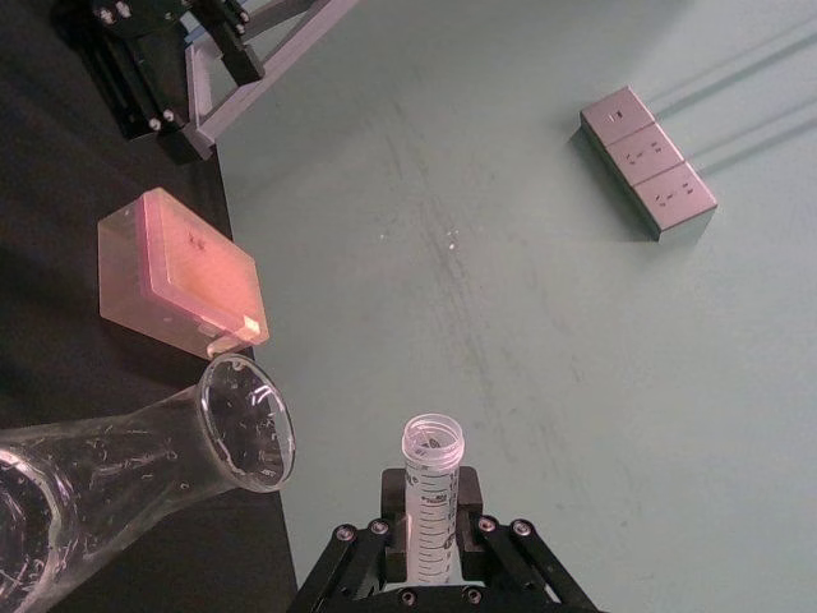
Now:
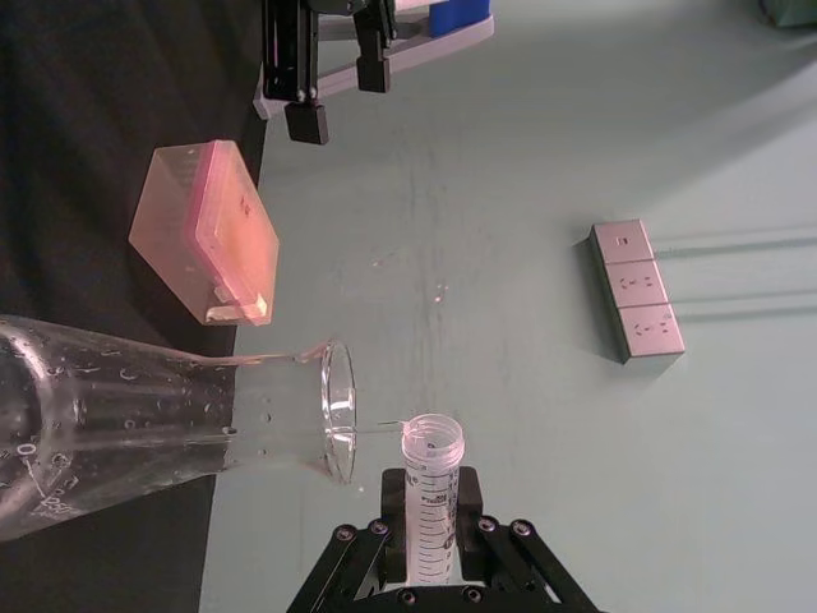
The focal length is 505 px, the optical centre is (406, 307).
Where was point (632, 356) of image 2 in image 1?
[663, 230]
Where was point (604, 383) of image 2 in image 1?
[643, 267]
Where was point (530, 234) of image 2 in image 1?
[520, 147]
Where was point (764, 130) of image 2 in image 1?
out of view
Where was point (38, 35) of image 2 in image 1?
out of view
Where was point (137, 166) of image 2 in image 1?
[84, 245]
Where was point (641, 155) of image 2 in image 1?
[609, 17]
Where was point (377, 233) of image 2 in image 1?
[373, 205]
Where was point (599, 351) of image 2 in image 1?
[628, 237]
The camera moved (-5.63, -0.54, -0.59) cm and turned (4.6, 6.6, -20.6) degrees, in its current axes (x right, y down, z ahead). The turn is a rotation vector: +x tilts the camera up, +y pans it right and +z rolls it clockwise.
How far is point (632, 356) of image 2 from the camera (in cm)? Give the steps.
Same point in image 1: (663, 230)
Lens distortion: small
With the camera's turn undone = (663, 230) rotated by (-4.6, -6.6, 20.6) degrees = (597, 353)
Shift in x = 597 - 632 = -35 px
Pixels from centre = 597 - 406 = 191 px
Depth = (focal length * move right - pixels from centre * move ahead) / shift = (505 * (-5.63) - 191 * (-0.59)) / (-35) = (-2843.15 - (-112.69)) / (-35) = -2730.46 / (-35) = 78.0 cm
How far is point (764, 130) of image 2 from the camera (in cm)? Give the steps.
Same point in image 1: out of view, so can't triangulate
Estimated depth ≈ 103.0 cm
